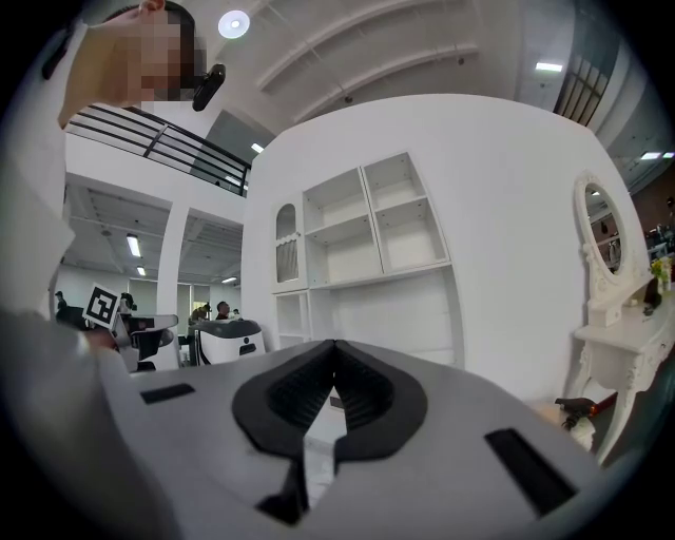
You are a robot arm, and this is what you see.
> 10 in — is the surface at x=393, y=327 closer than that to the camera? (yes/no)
no
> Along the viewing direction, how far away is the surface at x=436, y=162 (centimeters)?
80.5 cm
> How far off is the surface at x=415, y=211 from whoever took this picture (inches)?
30.0 in
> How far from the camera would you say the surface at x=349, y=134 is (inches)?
47.8 in
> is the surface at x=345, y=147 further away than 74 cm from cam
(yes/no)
yes
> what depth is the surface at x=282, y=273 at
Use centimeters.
95.3 cm
